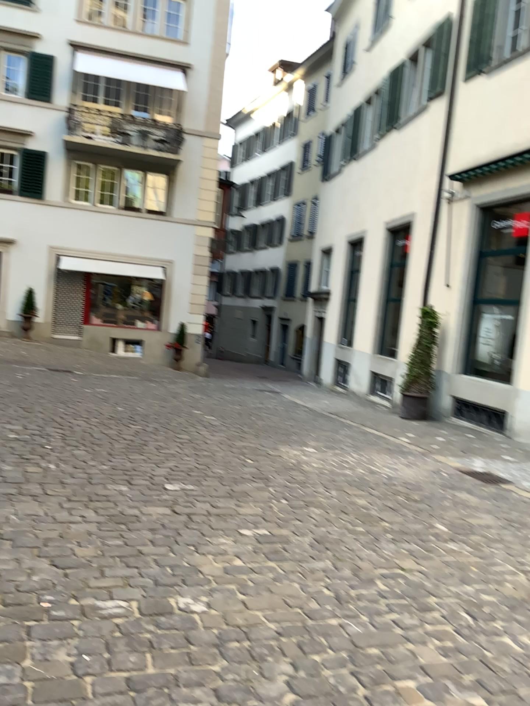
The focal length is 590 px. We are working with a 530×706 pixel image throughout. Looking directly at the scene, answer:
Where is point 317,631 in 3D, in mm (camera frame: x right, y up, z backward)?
(230, -1233, -2535)

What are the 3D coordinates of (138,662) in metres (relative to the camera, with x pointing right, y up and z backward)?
(-0.46, -1.16, -2.16)

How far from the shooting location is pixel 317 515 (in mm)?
4172

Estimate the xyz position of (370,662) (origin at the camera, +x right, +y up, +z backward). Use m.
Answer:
(0.42, -1.27, -2.36)

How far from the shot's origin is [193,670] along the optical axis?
7.09ft

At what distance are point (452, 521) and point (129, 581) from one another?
8.73ft

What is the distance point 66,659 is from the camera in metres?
2.12

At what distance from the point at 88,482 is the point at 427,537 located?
94.9 inches

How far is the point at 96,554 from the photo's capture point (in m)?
3.02

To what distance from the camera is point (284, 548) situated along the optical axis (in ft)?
11.3

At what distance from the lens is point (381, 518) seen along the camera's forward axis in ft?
14.1

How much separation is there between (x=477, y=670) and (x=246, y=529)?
5.36ft

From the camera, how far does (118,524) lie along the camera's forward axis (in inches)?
138

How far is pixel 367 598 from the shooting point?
9.58ft

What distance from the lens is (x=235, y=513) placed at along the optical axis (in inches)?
157
